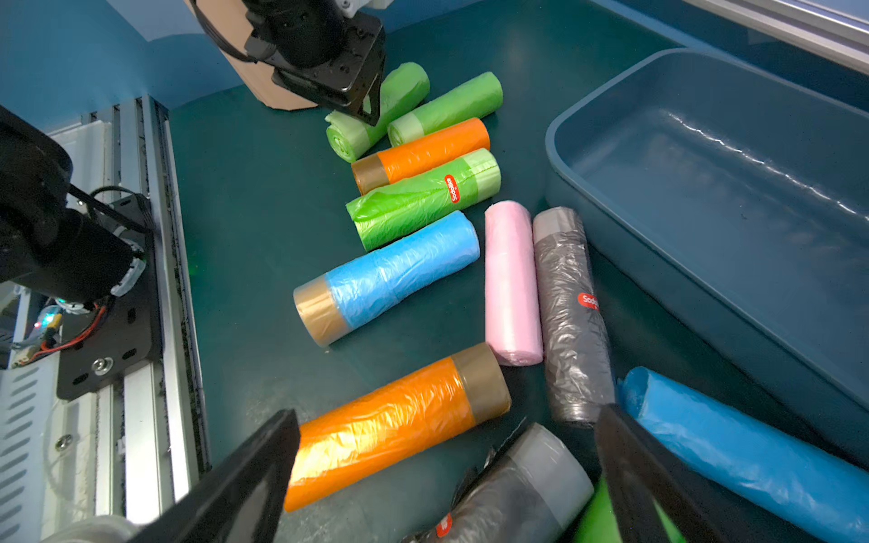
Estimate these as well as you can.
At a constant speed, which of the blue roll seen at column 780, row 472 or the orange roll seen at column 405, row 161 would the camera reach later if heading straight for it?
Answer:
the orange roll
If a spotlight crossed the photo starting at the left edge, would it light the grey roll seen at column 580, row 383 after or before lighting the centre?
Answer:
after
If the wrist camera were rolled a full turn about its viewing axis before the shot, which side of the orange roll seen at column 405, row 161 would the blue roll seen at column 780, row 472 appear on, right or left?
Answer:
right
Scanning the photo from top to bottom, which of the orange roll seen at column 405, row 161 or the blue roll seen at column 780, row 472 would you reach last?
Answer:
the blue roll
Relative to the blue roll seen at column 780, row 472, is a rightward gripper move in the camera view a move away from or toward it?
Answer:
toward
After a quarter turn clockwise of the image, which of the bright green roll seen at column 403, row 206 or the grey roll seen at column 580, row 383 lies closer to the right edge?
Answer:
the bright green roll
